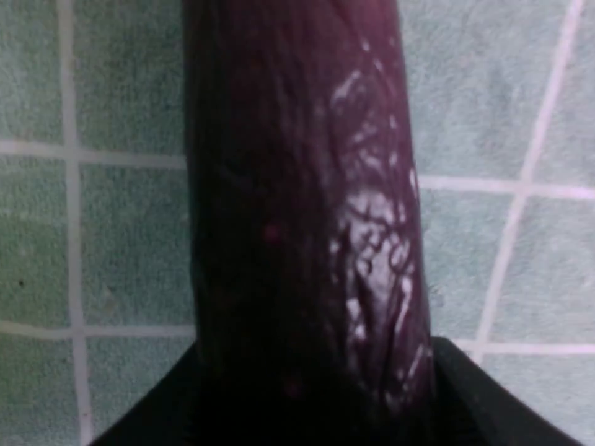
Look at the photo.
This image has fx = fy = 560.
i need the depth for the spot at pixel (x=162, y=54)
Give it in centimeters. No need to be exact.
The distance from the camera to the spot at pixel (x=162, y=54) is 10 cm.
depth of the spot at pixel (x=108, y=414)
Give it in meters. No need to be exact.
The spot at pixel (x=108, y=414) has a depth from the camera of 0.13 m.
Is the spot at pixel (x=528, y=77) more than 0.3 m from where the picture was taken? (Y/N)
N
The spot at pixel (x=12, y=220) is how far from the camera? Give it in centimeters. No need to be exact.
In this image, the depth of the spot at pixel (x=12, y=220) is roughly 11 cm.
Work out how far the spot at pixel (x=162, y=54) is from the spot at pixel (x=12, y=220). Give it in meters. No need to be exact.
Measured point to point, the spot at pixel (x=162, y=54) and the spot at pixel (x=12, y=220) are 0.04 m apart.
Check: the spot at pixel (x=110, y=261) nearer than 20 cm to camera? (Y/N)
Y
